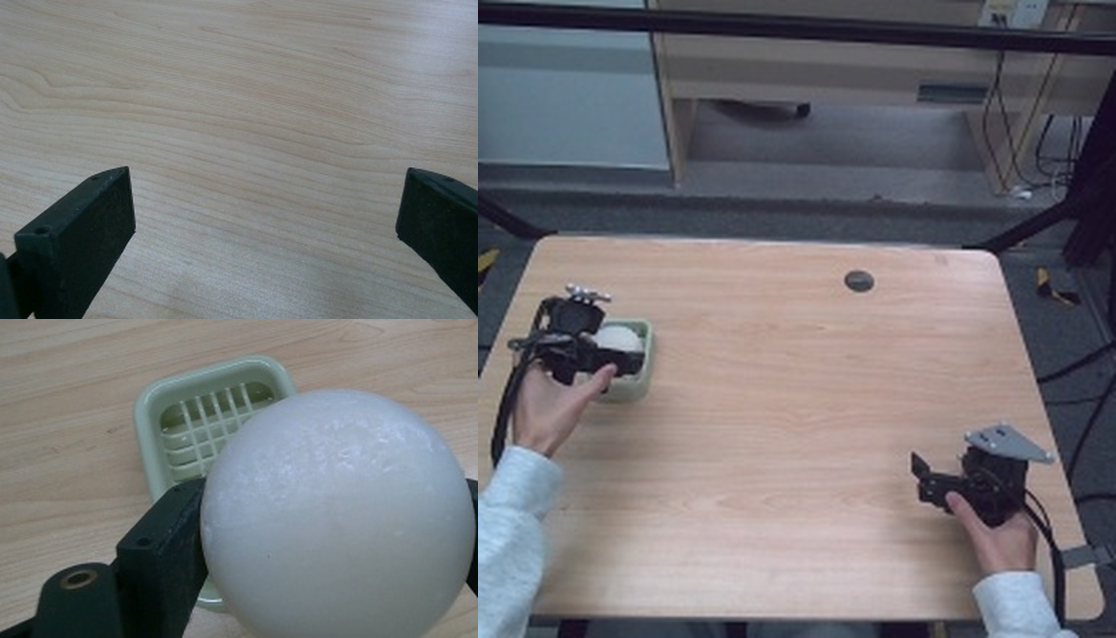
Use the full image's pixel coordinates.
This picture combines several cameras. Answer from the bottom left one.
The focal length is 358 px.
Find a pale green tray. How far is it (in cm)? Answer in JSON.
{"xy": [191, 423], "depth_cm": 19.7}
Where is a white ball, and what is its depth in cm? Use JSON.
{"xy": [337, 525], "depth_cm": 7.0}
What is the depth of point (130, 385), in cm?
22.3
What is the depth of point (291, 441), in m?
0.07
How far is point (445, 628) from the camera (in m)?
0.18
